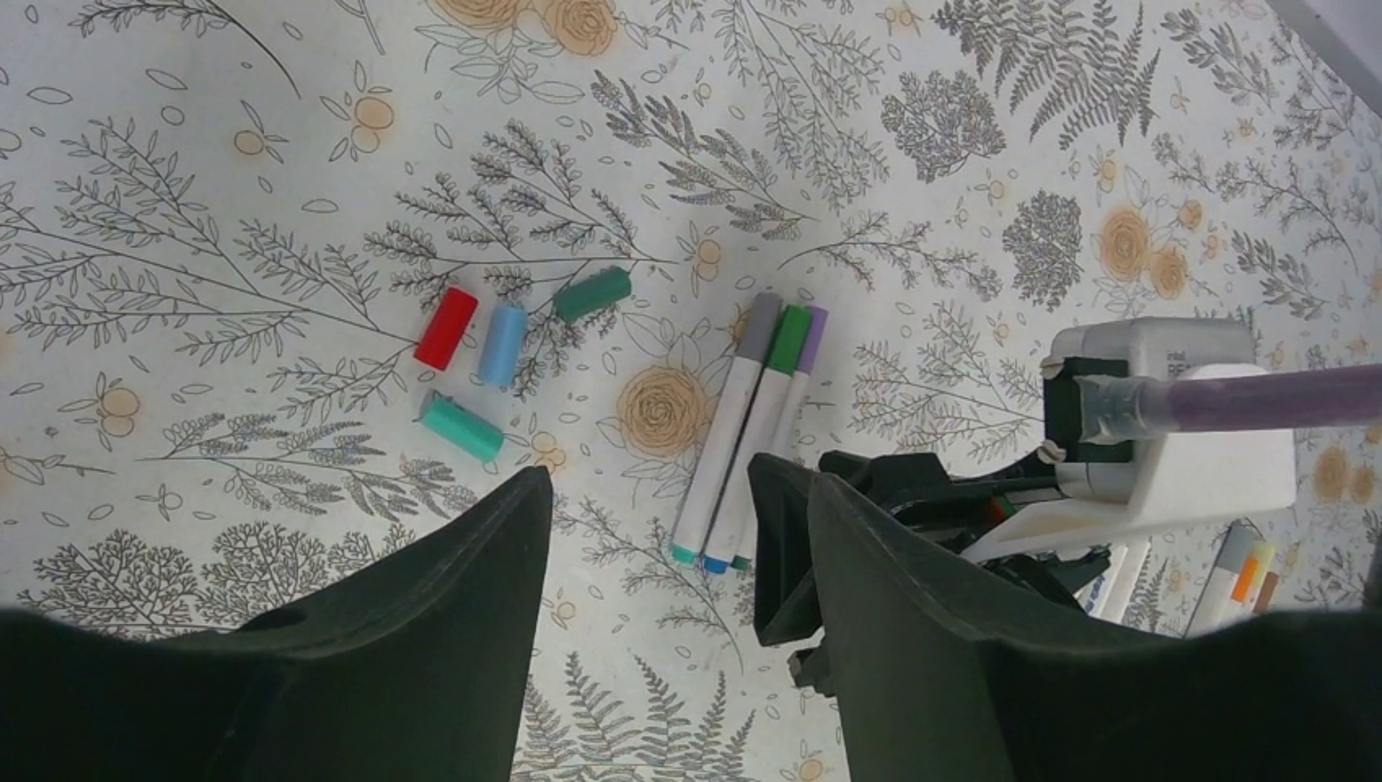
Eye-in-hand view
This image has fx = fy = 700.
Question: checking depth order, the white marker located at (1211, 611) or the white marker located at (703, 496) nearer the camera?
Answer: the white marker located at (703, 496)

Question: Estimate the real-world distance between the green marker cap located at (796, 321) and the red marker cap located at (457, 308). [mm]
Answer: 141 mm

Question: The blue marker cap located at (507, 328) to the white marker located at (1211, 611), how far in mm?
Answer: 465 mm

